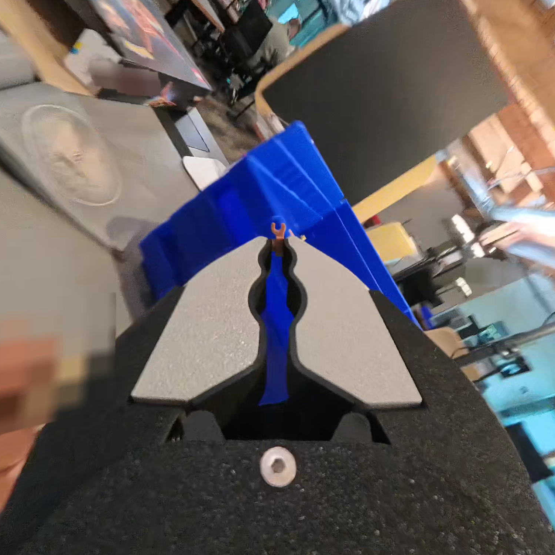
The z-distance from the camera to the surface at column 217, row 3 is three hundred eighty centimetres.
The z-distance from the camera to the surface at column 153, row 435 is six centimetres.
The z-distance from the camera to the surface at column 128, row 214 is thirty-five centimetres.
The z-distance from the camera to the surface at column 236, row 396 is seven centimetres.
